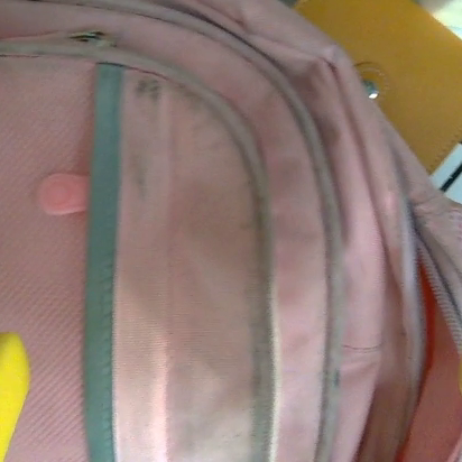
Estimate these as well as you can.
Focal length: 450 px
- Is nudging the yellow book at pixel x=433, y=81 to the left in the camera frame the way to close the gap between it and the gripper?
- Yes.
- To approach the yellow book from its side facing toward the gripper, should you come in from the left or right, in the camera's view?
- Left.
